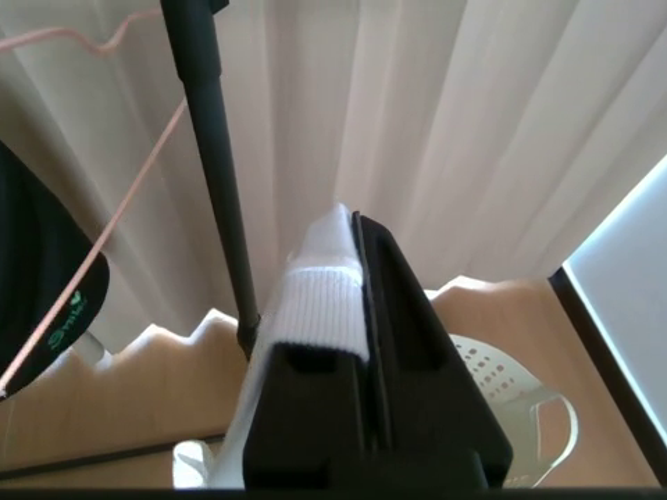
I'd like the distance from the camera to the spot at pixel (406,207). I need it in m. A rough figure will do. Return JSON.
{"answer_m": 1.05}

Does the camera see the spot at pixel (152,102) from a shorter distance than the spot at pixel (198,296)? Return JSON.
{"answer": true}

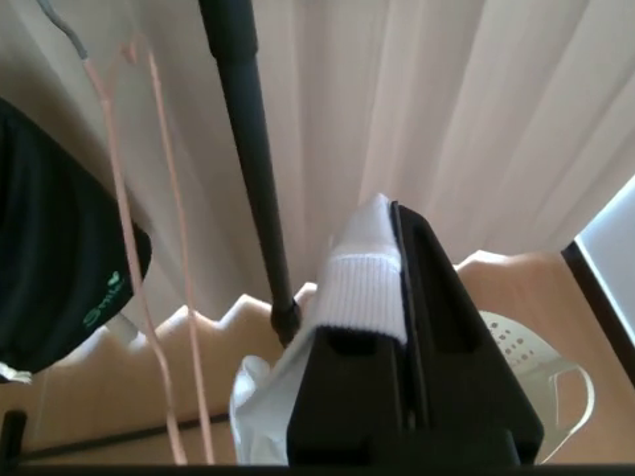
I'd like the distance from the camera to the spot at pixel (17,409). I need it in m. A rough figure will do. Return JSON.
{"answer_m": 1.17}

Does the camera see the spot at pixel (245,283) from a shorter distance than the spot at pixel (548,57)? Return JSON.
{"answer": false}

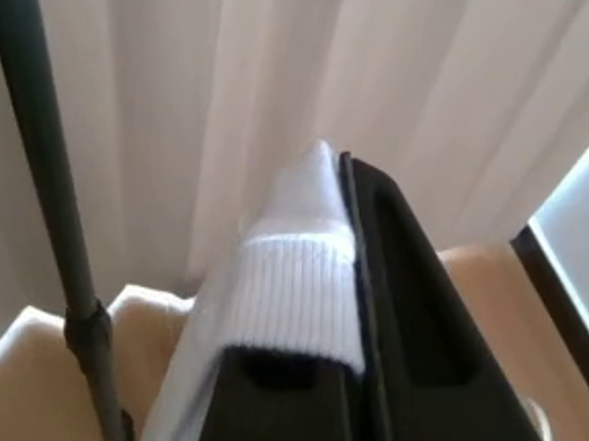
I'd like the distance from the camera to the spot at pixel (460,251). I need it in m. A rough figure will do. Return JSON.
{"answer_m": 1.54}

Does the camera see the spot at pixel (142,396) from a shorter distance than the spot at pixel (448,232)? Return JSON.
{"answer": true}

